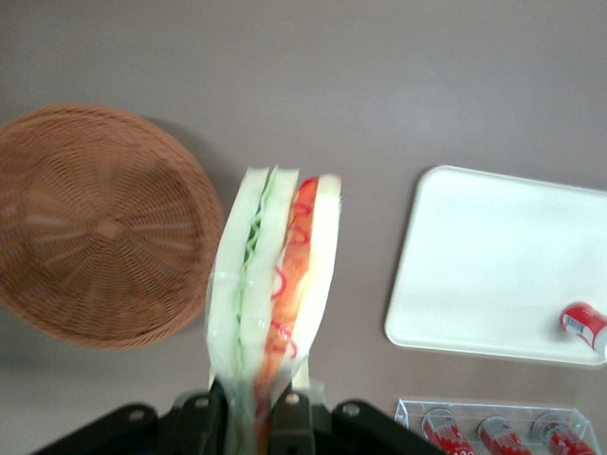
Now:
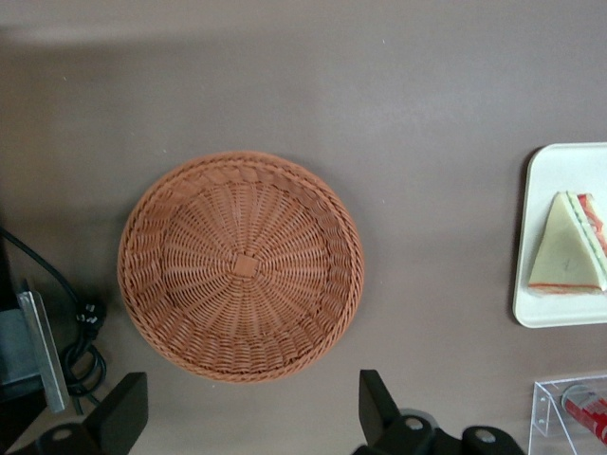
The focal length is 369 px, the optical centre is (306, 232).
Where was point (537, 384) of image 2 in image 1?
[400, 401]
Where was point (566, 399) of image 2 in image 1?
[426, 420]
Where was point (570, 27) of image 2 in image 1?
[482, 49]
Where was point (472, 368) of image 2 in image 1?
[337, 374]
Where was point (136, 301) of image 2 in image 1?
out of view
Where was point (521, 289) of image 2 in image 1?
[396, 307]
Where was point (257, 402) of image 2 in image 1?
[112, 368]
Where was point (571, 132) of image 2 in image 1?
[470, 157]
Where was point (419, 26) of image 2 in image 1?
[327, 15]
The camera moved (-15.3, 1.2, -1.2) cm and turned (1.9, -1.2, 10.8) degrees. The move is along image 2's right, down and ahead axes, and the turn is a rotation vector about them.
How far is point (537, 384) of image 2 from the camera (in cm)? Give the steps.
Same point in image 1: (400, 401)
Lens distortion: small
With the camera's turn undone = (400, 401) rotated by (-1.9, 1.2, -10.8) degrees = (442, 395)
Disparity in x = 442 - 537 = -95 px
Pixels from centre = 442 - 306 = 136 px
Depth = (focal length × move right - pixels from centre × move ahead) / disparity = (369 × (-15.3) - 136 × (-1.2)) / (-95) = (-5645.7 - (-163.2)) / (-95) = -5482.5 / (-95) = 57.7 cm
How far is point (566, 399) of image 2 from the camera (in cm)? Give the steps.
Same point in image 1: (426, 420)
Lens distortion: small
With the camera's turn undone = (426, 420) rotated by (-1.9, 1.2, -10.8) degrees = (472, 410)
Disparity in x = 472 - 566 = -94 px
Pixels from centre = 472 - 306 = 166 px
Depth = (focal length × move right - pixels from centre × move ahead) / disparity = (369 × (-15.3) - 166 × (-1.2)) / (-94) = (-5645.7 - (-199.2)) / (-94) = -5446.5 / (-94) = 57.9 cm
